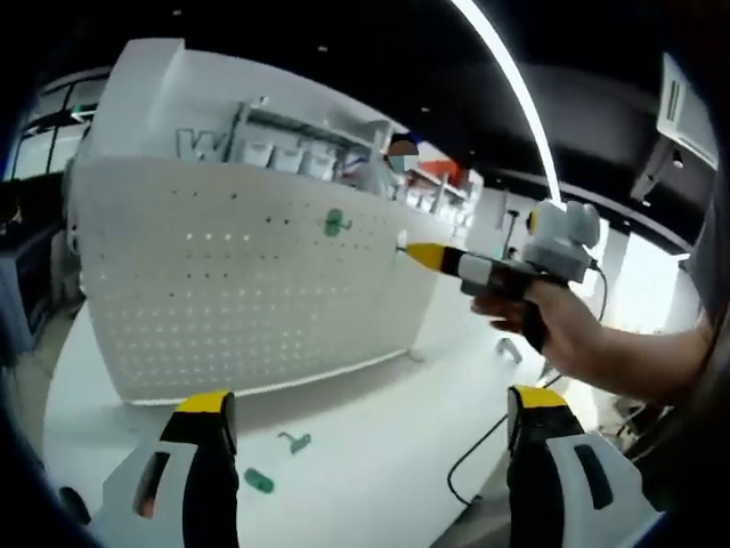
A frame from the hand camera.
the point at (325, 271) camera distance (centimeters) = 38.4
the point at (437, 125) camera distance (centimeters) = 300.2
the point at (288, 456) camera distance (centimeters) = 27.8
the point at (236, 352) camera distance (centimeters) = 33.0
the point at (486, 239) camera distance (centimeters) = 485.8
